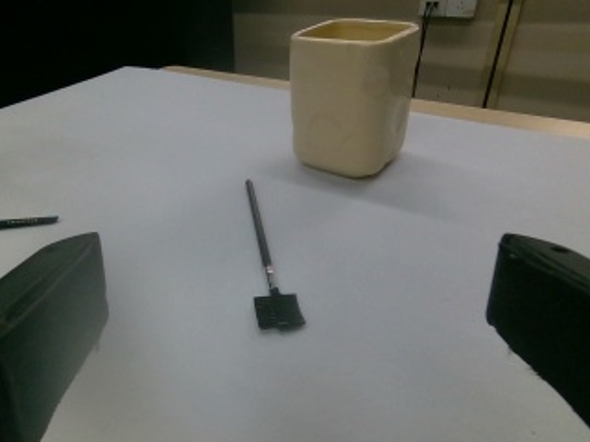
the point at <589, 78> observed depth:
124.2 centimeters.
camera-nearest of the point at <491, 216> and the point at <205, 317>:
The point at <205, 317>.
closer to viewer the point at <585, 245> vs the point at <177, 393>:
The point at <177, 393>.
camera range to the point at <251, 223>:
29.3 centimeters.
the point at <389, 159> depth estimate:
34.7 centimeters.
